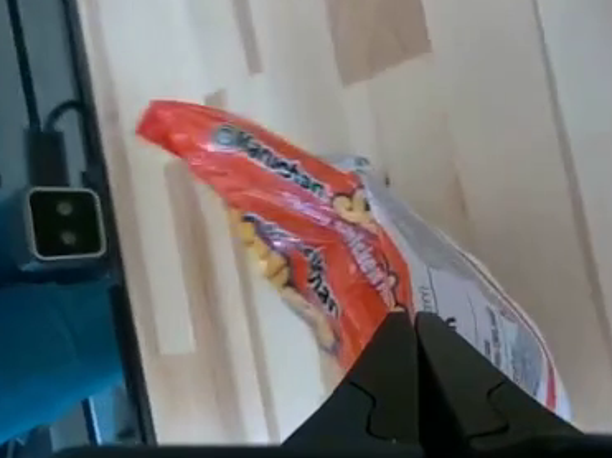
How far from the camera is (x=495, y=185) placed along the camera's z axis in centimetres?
20.7

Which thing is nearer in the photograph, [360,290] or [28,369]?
[360,290]

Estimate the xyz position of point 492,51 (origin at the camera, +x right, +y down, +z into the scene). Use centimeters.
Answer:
(7.3, -7.0, 20.6)

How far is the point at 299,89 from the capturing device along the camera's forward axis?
265 mm

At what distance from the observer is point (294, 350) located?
274mm

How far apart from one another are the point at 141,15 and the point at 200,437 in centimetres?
25.7

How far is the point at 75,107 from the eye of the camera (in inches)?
14.71

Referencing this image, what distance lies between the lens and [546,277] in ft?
0.64

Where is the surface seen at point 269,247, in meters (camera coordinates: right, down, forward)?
(-0.008, 0.005, 0.128)

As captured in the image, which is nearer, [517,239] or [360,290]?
[360,290]

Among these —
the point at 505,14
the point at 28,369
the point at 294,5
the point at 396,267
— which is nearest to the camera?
the point at 396,267

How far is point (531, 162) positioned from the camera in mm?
198

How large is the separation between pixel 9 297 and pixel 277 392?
57.1 centimetres

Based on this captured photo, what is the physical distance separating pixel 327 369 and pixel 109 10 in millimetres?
265

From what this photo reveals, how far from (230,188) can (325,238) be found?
0.086 ft

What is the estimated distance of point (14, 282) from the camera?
0.74m

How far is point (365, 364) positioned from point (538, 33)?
169 mm

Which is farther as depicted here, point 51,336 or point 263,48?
point 51,336

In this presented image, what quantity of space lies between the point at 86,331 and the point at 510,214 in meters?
0.71

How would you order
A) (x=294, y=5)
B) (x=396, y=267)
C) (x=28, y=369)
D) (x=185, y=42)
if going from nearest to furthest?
(x=396, y=267) < (x=294, y=5) < (x=185, y=42) < (x=28, y=369)

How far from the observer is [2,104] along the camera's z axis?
208.4 cm

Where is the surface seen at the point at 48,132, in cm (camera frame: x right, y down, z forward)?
(-16.1, -6.0, 35.2)

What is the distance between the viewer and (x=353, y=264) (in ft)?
0.39
